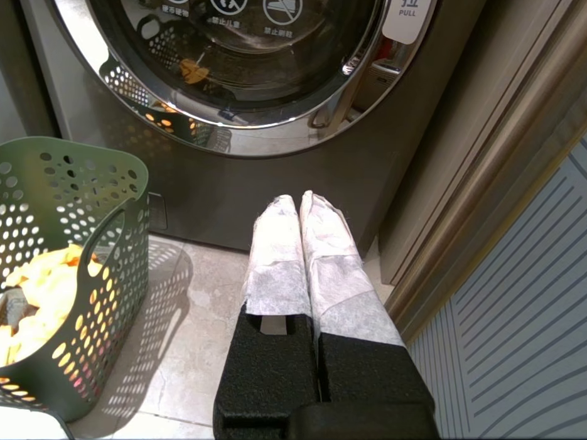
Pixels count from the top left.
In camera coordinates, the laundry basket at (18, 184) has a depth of 26.1 in.
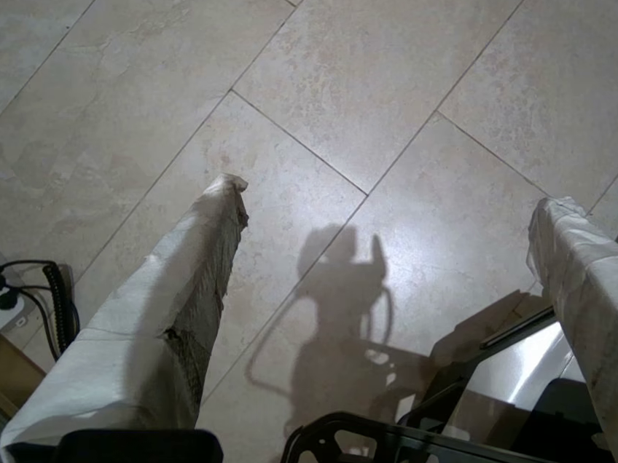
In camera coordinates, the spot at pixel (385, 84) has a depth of 34.6 in.
